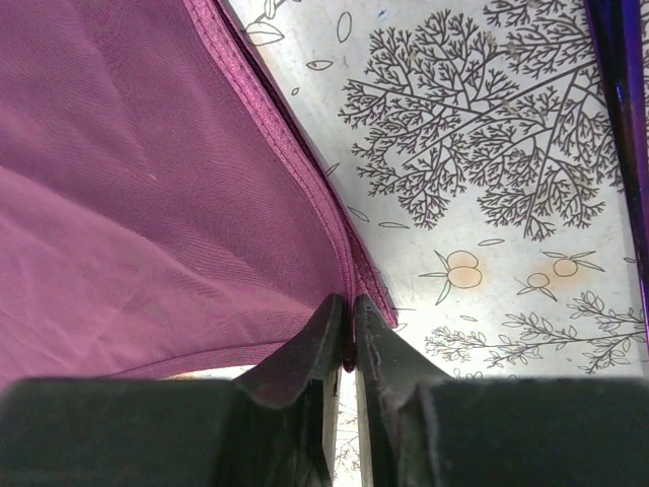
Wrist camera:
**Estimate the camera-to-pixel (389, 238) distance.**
14.4 cm.

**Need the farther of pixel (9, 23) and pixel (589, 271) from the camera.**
Pixel (9, 23).

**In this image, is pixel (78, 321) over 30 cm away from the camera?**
No.

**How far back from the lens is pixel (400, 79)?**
11.6 cm.

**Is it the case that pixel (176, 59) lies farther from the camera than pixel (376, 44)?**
Yes.

